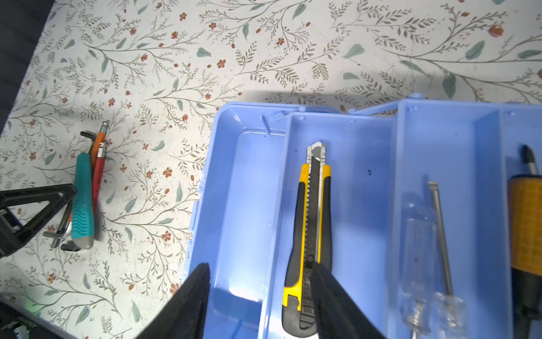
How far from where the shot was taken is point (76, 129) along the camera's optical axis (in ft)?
1.268

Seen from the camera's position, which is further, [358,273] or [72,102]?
[72,102]

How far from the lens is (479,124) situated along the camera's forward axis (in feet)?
0.460

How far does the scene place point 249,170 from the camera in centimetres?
28.7

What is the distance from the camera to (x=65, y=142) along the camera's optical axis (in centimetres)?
38.6

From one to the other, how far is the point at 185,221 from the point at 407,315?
0.911 feet

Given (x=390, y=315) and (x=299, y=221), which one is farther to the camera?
(x=299, y=221)

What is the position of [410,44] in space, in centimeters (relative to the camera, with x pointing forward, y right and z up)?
(27.2, 21.4, 16.2)

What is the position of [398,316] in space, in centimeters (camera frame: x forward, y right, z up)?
(12.5, 9.0, -9.3)

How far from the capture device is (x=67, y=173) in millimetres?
371

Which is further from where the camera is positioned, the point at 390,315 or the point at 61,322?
the point at 61,322

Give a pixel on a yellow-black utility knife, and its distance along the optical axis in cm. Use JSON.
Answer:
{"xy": [313, 211], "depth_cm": 17.9}

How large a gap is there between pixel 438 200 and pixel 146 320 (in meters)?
0.386

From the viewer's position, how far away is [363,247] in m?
0.174

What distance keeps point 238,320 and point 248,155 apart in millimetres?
212

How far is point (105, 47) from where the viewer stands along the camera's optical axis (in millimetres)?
410

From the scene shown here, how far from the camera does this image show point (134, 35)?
1.302 feet
